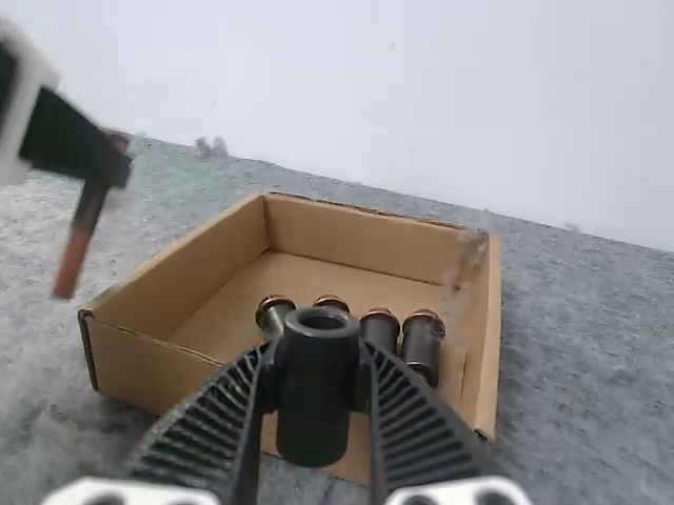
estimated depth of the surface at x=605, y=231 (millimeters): 453
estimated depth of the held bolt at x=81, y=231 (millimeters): 201
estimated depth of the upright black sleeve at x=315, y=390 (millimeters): 113
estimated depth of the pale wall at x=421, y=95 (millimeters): 448
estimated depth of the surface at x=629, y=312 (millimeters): 338
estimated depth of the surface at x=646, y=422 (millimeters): 246
